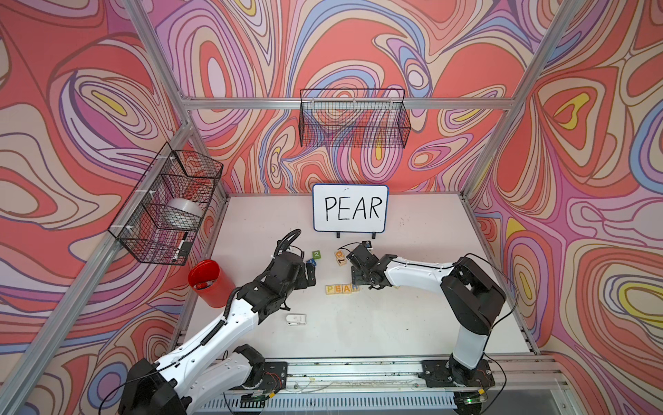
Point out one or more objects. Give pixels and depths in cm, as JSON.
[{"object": "red plastic cup", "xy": [210, 283], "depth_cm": 84.7}, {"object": "white tape roll in basket", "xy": [189, 214], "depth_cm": 71.5}, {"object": "whiteboard with PEAR text", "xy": [337, 208], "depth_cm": 101.9}]
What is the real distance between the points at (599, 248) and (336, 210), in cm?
77.1
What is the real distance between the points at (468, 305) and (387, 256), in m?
0.257
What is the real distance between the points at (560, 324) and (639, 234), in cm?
33.9
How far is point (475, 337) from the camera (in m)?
0.541
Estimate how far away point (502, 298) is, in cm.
50.6
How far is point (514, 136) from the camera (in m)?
0.948
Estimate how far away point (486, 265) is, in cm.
52.8
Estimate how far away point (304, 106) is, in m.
0.900
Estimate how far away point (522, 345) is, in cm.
81.4
